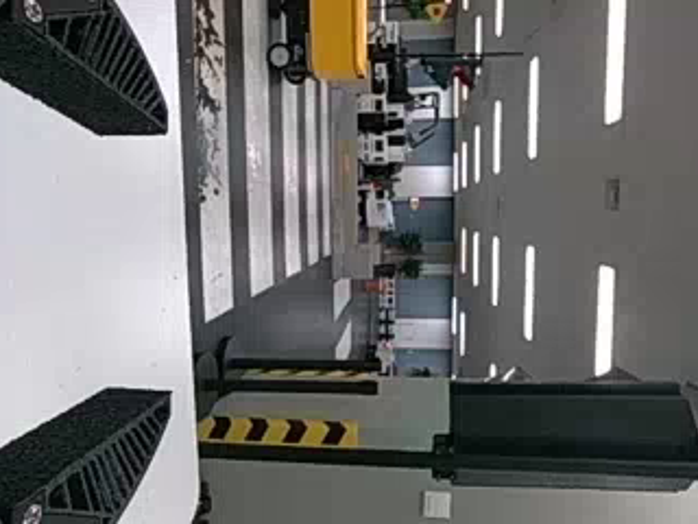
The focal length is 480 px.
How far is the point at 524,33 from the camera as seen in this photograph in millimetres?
6547

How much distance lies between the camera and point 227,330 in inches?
108.73

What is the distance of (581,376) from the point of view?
4459mm

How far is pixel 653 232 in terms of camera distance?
3.213m

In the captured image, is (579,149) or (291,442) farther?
(579,149)

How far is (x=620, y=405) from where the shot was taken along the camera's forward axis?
4.776 feet

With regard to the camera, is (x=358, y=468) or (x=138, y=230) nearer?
(x=138, y=230)

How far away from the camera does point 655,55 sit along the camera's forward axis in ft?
10.448

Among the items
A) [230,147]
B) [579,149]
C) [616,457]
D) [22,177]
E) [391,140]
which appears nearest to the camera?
[22,177]

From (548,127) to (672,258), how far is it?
2.965 m

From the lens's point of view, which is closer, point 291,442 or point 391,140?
point 291,442

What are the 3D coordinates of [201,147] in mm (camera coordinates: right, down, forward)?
(-745, -580, 2383)

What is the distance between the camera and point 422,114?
11.345 meters

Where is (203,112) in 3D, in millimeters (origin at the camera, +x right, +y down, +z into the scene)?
(-741, -763, 2401)

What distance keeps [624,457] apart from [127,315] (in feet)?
4.930

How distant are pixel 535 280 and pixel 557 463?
16.551ft

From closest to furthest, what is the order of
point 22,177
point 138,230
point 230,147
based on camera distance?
point 22,177 → point 138,230 → point 230,147

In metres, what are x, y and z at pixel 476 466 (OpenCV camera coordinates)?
(0.371, 0.596, 1.382)

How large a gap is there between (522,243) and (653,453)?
5.563m

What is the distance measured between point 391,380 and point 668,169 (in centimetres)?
222.2

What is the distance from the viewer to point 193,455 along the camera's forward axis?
62.0 cm

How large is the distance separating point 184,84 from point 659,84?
2994 millimetres

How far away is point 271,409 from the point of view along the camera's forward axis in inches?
94.44
